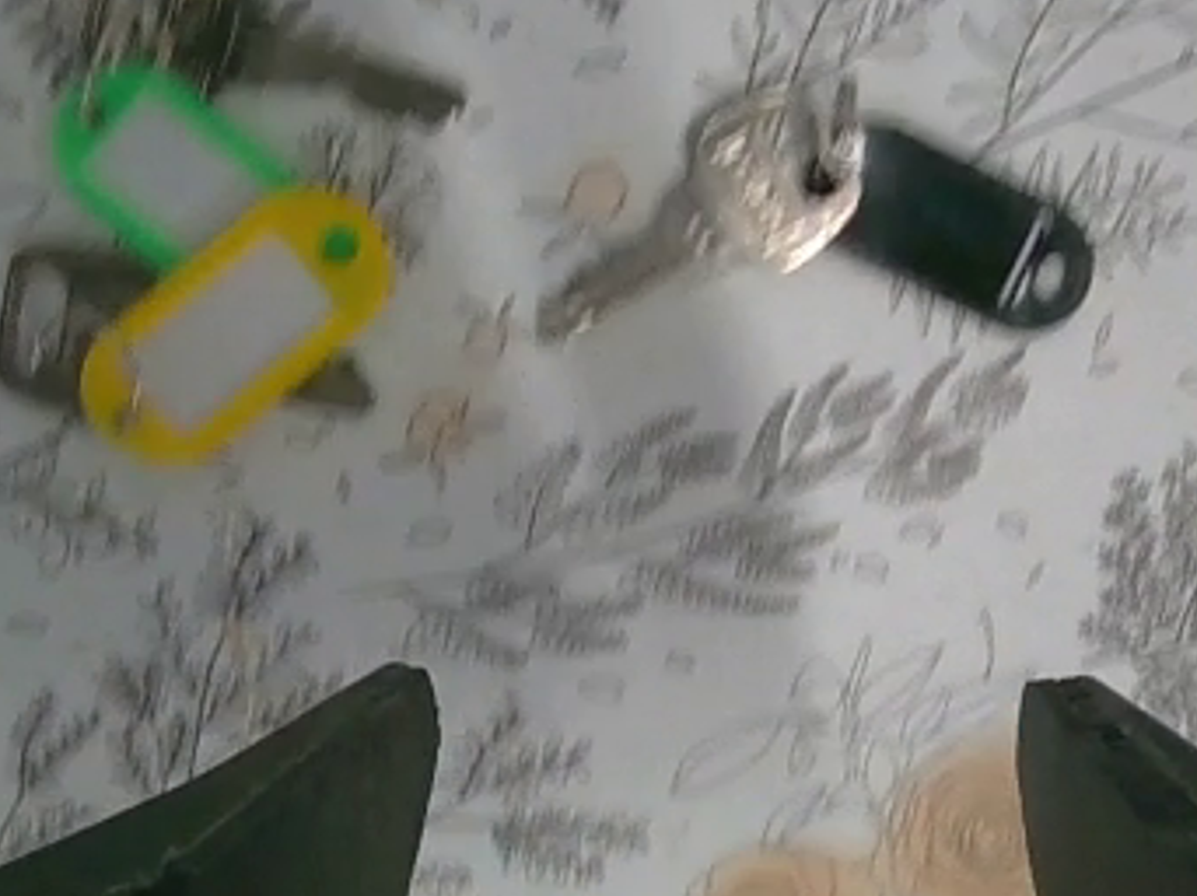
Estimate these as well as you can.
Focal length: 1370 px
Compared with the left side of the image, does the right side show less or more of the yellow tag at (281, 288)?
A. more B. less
B.
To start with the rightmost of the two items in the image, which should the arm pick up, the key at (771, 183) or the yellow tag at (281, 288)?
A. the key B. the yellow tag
A.
